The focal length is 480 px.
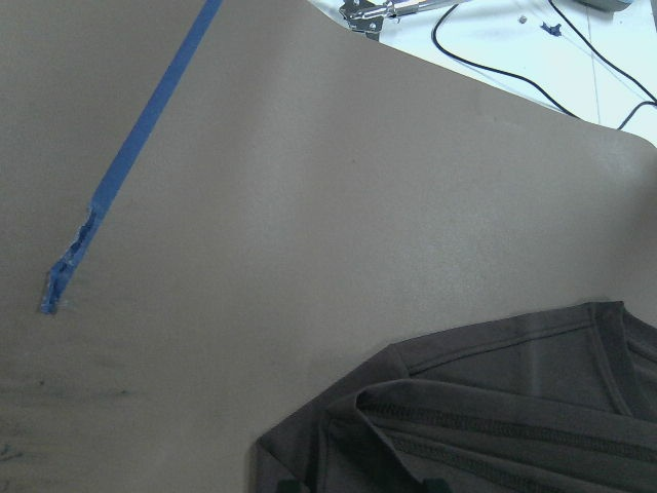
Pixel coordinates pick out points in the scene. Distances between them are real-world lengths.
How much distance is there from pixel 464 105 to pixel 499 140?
3.6cm

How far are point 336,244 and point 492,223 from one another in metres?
0.107

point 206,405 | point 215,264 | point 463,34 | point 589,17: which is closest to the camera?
point 206,405

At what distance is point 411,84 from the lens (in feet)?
1.124

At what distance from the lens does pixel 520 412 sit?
24.6 centimetres

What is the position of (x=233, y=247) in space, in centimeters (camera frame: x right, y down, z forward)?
(-5.0, -0.1, 25.1)

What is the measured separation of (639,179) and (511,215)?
13.0 centimetres

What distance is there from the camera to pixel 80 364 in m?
0.208

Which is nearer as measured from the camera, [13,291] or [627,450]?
[13,291]

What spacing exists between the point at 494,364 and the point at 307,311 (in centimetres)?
10.6

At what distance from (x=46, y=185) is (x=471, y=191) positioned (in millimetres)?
246

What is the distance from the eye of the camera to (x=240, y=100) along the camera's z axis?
0.971 feet

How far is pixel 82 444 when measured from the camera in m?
0.195

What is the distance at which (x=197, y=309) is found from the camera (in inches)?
9.13

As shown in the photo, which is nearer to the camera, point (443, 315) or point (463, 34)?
point (443, 315)

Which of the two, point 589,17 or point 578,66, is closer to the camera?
point 578,66

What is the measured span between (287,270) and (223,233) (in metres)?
0.039

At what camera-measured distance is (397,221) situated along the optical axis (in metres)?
0.286

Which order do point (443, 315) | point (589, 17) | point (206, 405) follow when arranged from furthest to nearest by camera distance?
point (589, 17), point (443, 315), point (206, 405)

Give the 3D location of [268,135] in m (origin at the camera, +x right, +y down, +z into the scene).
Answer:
(-0.037, -0.069, 0.289)

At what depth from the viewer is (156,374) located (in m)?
0.214

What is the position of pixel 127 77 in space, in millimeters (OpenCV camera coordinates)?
(-119, -102, 282)

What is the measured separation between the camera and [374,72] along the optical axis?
0.338m
